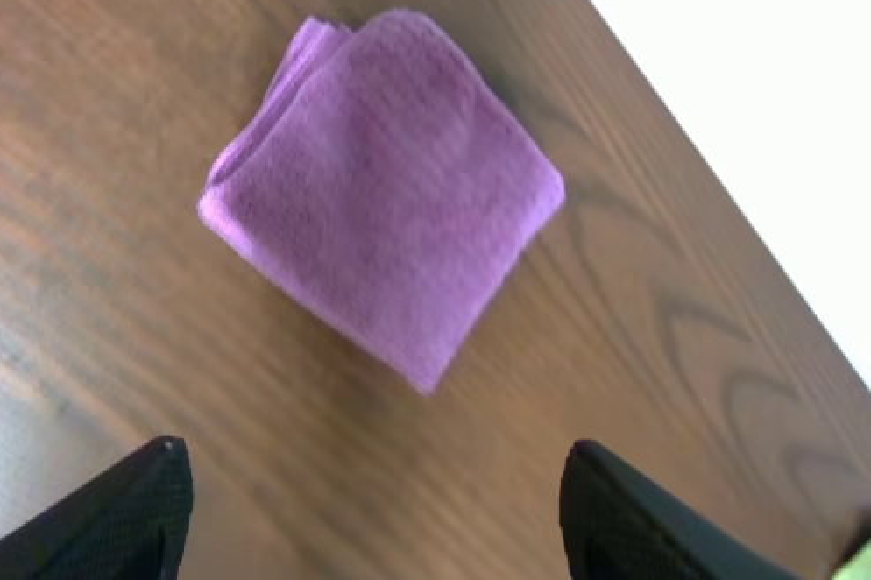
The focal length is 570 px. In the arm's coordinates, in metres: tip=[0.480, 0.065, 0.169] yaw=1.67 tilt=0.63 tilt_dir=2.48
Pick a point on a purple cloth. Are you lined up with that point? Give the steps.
Purple cloth: at (384, 193)
Spot straight below the gripper: (191, 334)
Gap right in the image: about 0.074 m
Gap up in the image: about 0.062 m
Image right, in the arm's axes = (cos(yaw), sin(yaw)) = (cos(1.67), sin(1.67)) = (-0.099, 0.995)
Image up, in the arm's axes = (-sin(yaw), cos(yaw)) = (-0.995, -0.099)
Move = gap right * image right + gap up * image up = 0.074 * (-0.099, 0.995) + 0.062 * (-0.995, -0.099) = (-0.069, 0.067) m
Goal = tip + move = (0.480, 0.065) + (-0.069, 0.067) = (0.411, 0.132) m
Distance to move = sqrt((-0.069)^2 + 0.067^2) = 0.096 m
Lined up (within 0.02 m)? 0.096 >= 0.02, so no
